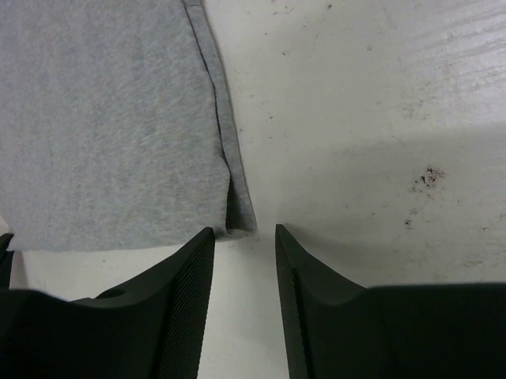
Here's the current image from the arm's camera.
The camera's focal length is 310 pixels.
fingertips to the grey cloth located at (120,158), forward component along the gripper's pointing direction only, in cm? 8.4
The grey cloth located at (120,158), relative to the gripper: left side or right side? left
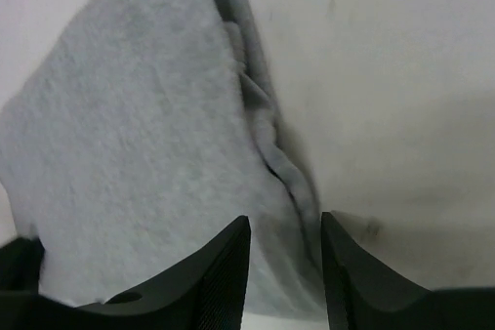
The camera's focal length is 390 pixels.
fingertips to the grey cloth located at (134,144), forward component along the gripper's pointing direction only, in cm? 7.4
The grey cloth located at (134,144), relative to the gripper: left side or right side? left
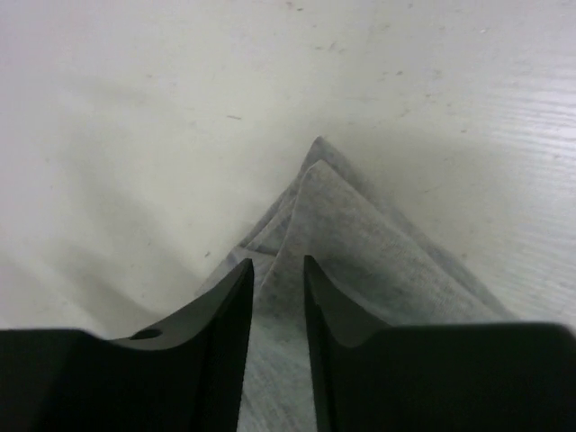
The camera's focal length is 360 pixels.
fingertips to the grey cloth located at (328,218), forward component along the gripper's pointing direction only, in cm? 2.9
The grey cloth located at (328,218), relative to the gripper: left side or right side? right
